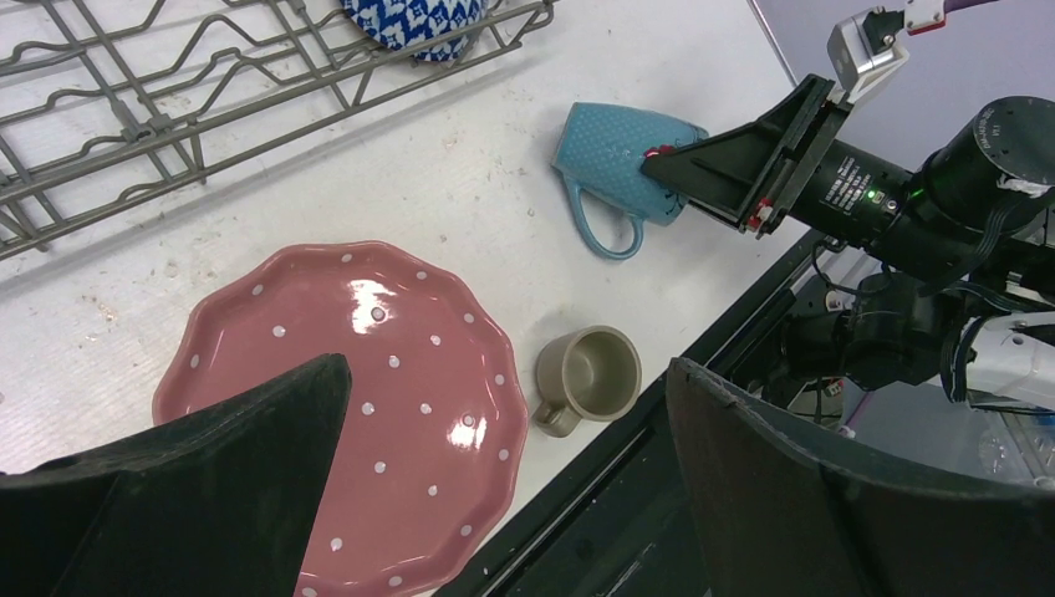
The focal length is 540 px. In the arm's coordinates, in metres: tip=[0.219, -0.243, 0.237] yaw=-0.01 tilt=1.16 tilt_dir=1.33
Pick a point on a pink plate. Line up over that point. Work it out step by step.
Pink plate: at (350, 299)
Going straight down, the gripper lands at: (366, 394)
Gap right in the image ≈ -0.013 m
Gap up in the image ≈ 0.054 m
Image right, in the arm's axes = (cos(yaw), sin(yaw)) = (cos(-0.01), sin(-0.01)) = (1.000, -0.010)
Image up, in the arm's axes = (-sin(yaw), cos(yaw)) = (0.010, 1.000)
Move = gap right × image right + gap up × image up = -0.013 × (1.000, -0.010) + 0.054 × (0.010, 1.000) = (-0.012, 0.054) m
Goal = tip + move = (0.219, -0.243) + (-0.012, 0.054) = (0.207, -0.189) m
Distance to move = √((-0.012)² + 0.054²) = 0.055 m
Lined up to begin with (within 0.02 m)? 0.055 ≥ 0.02, so no
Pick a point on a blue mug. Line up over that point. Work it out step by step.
Blue mug: at (613, 133)
Going straight down, the gripper lands at: (366, 394)
Gap right in the image ≈ 0.160 m
Gap up in the image ≈ 0.194 m
Image right, in the arm's axes = (cos(yaw), sin(yaw)) = (cos(-0.01), sin(-0.01)) = (1.000, -0.010)
Image up, in the arm's axes = (-sin(yaw), cos(yaw)) = (0.010, 1.000)
Move = gap right × image right + gap up × image up = 0.160 × (1.000, -0.010) + 0.194 × (0.010, 1.000) = (0.162, 0.192) m
Goal = tip + move = (0.219, -0.243) + (0.162, 0.192) = (0.381, -0.051) m
Distance to move = √(0.162² + 0.192²) = 0.251 m
Lined up to begin with (within 0.02 m)? 0.251 ≥ 0.02, so no
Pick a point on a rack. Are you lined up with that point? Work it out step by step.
Rack: at (115, 127)
Going straight down, the gripper lands at: (366, 394)
Gap right in the image ≈ -0.145 m
Gap up in the image ≈ 0.148 m
Image right, in the arm's axes = (cos(yaw), sin(yaw)) = (cos(-0.01), sin(-0.01)) = (1.000, -0.010)
Image up, in the arm's axes = (-sin(yaw), cos(yaw)) = (0.010, 1.000)
Move = gap right × image right + gap up × image up = -0.145 × (1.000, -0.010) + 0.148 × (0.010, 1.000) = (-0.144, 0.149) m
Goal = tip + move = (0.219, -0.243) + (-0.144, 0.149) = (0.075, -0.094) m
Distance to move = √((-0.144)² + 0.149²) = 0.207 m
Lined up (within 0.02 m)? 0.207 ≥ 0.02, so no
